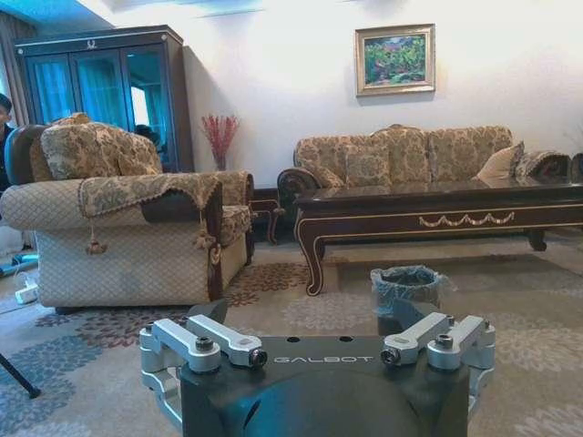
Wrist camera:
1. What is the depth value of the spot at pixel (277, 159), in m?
3.892 m.
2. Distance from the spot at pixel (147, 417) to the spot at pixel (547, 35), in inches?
177.1 in.
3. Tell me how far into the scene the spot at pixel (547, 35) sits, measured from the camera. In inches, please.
137.1 in.
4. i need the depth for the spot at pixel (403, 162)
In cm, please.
347.1 cm.
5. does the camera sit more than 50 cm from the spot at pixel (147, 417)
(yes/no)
Yes.
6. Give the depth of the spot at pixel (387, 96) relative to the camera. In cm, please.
371.0 cm.
